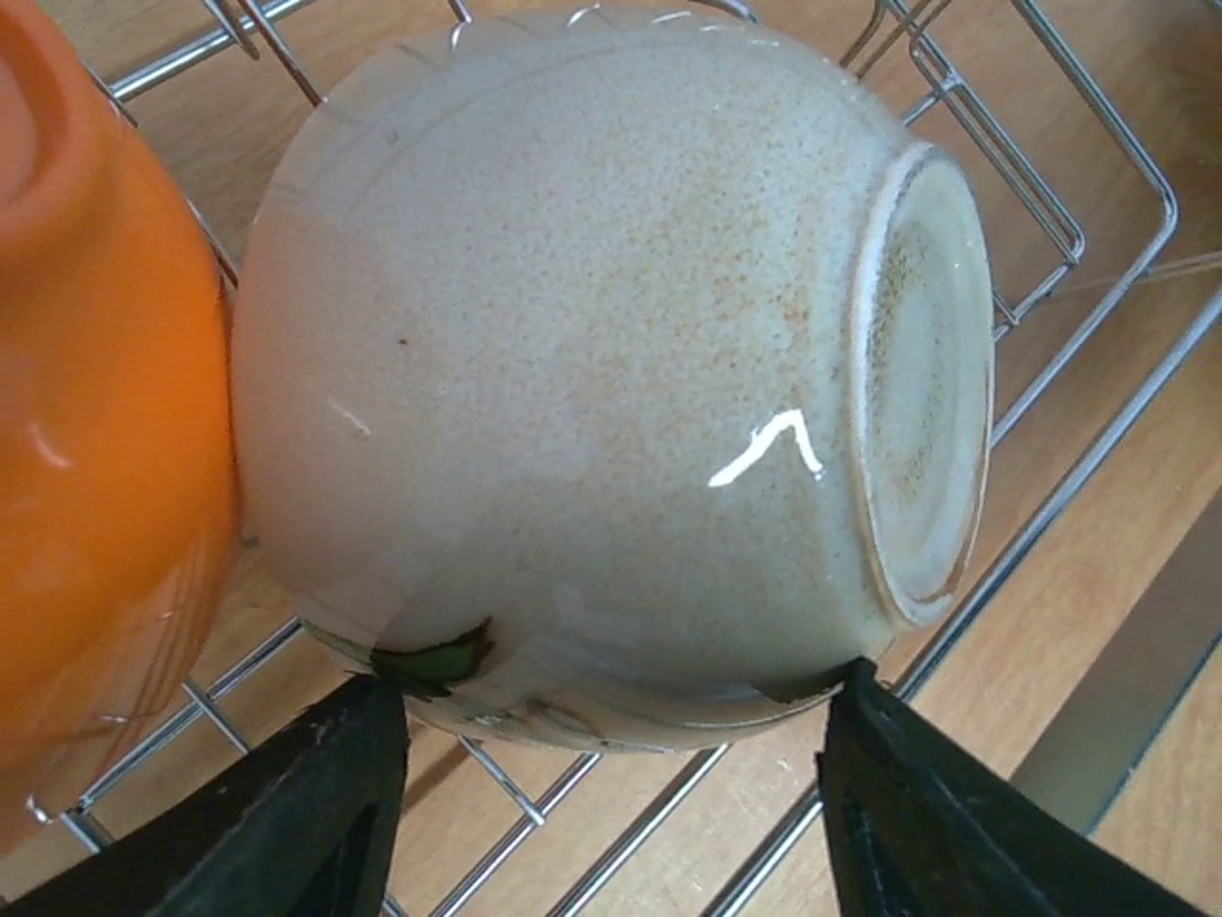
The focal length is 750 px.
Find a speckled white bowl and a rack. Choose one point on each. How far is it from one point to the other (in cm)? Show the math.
Speckled white bowl: pixel (613, 329), depth ~ 7.1 cm
Rack: pixel (913, 33), depth ~ 25.1 cm
Gap in the image plane ~ 16.7 cm
Depth gap = 25.1 - 7.1 = 18.0 cm
Distance = sqrt(gap in the image plane**2 + depth gap**2) = sqrt(16.7**2 + 18.0**2) = 24.6 cm
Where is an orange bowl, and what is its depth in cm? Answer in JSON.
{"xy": [125, 329], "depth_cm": 7.0}
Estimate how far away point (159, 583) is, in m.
0.077
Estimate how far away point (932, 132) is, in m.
0.246
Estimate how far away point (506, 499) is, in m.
0.072
